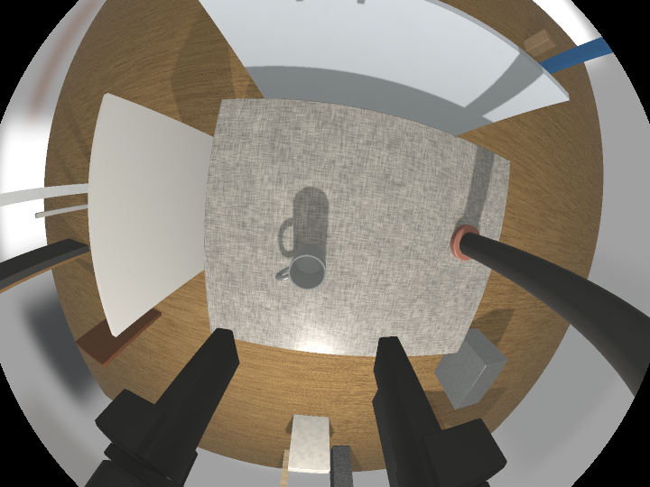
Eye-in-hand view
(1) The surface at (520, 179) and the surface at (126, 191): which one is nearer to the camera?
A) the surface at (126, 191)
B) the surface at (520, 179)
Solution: A
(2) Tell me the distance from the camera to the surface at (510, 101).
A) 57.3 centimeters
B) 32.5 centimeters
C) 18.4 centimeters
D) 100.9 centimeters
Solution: B
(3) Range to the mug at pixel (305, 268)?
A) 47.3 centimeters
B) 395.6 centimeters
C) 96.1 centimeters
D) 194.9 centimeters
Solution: A
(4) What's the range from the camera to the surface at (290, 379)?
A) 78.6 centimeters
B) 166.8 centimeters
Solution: B
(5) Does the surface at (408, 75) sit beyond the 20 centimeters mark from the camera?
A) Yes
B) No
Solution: A
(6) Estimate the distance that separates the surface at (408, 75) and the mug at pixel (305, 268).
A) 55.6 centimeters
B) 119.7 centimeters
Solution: A
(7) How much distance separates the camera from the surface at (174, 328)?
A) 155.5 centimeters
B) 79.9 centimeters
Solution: A
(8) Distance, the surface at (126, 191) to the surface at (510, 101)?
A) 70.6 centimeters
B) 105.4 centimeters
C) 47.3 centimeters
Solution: B
